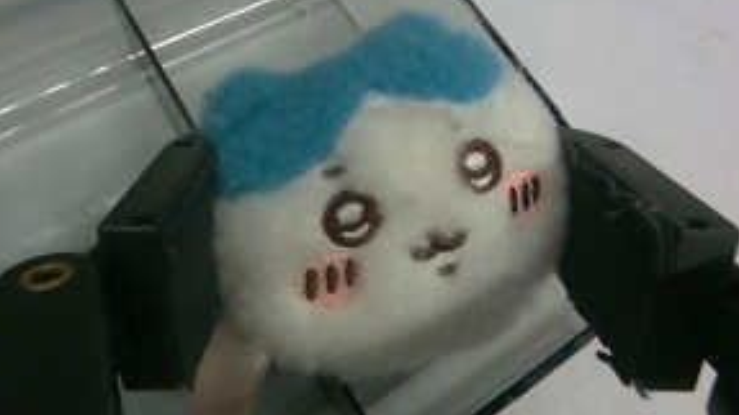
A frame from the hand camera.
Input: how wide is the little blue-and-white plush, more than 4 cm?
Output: yes
